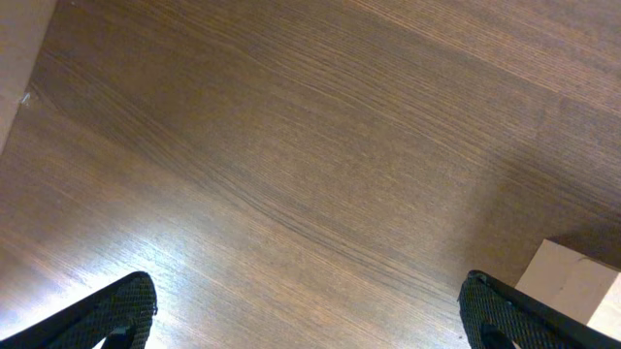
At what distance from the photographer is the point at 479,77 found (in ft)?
1.13

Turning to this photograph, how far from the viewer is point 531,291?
0.31 metres

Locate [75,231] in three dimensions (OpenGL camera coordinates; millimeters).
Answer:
(-330, -78, -435)

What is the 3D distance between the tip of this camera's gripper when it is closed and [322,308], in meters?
0.31

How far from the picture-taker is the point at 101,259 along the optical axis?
0.43 meters

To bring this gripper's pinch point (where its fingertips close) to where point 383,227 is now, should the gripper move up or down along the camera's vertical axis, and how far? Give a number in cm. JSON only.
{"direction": "down", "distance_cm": 2.7}

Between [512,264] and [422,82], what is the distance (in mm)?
225

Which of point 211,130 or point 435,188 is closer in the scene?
point 435,188

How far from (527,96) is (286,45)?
27.7 centimetres

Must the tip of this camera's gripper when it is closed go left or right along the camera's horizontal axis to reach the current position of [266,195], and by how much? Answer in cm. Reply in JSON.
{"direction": "left", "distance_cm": 5.5}

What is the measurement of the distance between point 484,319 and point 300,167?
0.31 metres

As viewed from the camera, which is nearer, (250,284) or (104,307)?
(104,307)

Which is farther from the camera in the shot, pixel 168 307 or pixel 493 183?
pixel 168 307

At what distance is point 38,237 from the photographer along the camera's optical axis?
1.459ft

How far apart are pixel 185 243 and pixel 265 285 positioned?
11.7 centimetres

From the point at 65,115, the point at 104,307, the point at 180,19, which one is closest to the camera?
the point at 104,307

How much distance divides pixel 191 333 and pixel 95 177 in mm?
248

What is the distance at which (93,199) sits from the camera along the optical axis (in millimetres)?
428

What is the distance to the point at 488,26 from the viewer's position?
0.34 meters

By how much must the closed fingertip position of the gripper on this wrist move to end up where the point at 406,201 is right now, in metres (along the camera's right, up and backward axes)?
(0.109, 0.004, -0.267)

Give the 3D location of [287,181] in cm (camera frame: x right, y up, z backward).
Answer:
(-2.9, -0.8, -38.4)

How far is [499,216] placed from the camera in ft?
1.14

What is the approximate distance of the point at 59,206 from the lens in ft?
1.44

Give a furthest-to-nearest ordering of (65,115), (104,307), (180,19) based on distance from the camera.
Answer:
1. (65,115)
2. (180,19)
3. (104,307)

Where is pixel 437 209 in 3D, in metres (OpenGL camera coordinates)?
(0.142, -0.039, -0.357)

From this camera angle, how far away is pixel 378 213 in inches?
14.45

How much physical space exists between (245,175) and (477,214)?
274mm
